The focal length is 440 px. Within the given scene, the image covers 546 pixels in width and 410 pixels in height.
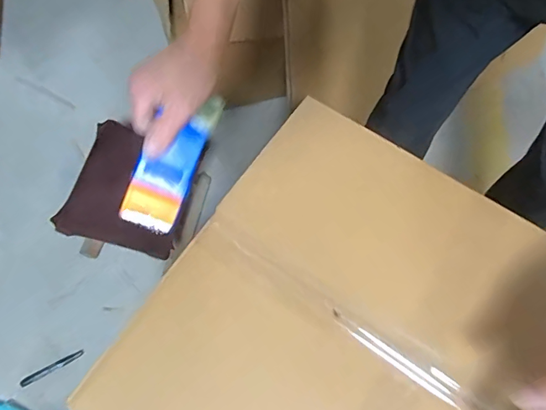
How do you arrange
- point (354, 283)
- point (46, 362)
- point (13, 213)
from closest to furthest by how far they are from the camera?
point (354, 283), point (46, 362), point (13, 213)

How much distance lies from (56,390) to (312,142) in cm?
81.1

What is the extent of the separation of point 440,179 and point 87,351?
846 mm

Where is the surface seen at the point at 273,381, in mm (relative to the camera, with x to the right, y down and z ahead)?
(1, 178, 443)

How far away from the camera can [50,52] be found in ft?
4.443

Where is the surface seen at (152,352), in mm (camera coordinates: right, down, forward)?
(-118, 145, 432)

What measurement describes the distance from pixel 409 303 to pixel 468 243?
0.103m

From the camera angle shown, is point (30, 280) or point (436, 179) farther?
point (30, 280)

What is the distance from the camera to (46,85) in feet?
4.259

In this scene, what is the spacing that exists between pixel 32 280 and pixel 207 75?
2.776 feet

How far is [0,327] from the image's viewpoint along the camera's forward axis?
0.998m

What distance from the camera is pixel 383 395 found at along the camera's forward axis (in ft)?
1.402

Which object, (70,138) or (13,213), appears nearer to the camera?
(13,213)

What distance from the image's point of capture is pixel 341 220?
51.3 centimetres

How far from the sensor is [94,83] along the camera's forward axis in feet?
4.314

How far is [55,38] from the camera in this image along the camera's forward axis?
4.532 feet

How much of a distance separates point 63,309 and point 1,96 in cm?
66.7

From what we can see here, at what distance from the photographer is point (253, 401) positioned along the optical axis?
43.3 centimetres

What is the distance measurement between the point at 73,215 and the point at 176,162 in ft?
1.778

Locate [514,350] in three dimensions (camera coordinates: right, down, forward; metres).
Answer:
(0.242, 0.146, 0.442)

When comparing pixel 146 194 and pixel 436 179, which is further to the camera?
pixel 436 179

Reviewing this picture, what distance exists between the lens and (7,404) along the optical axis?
0.912 metres

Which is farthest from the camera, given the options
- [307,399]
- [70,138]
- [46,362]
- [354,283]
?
[70,138]
